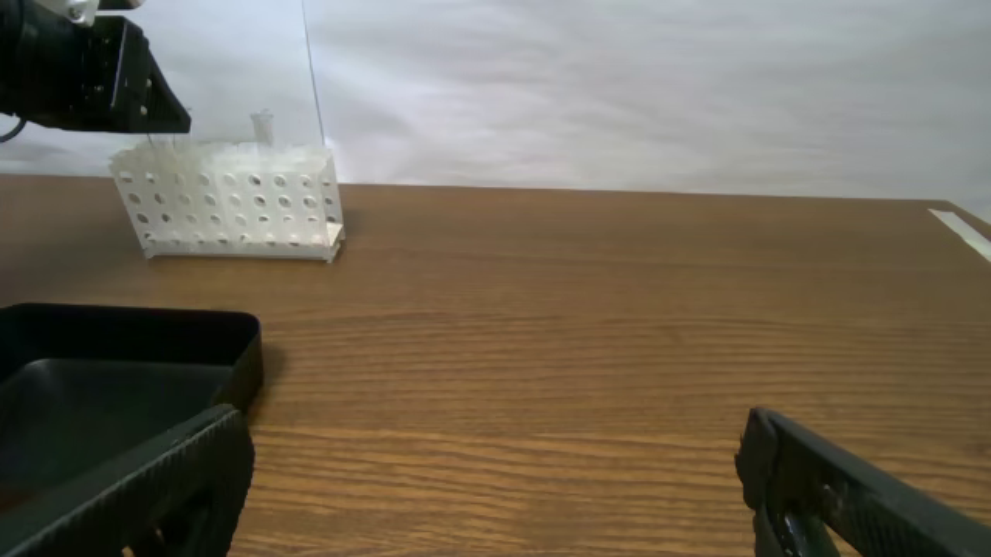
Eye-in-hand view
How far forward is the tray at (140, 324), measured from the fingertips along where the gripper points? Approx. 176 mm
Could you work out how far sideways the hand needs to shift to line up with the tray at (140, 324)? Left 245 mm
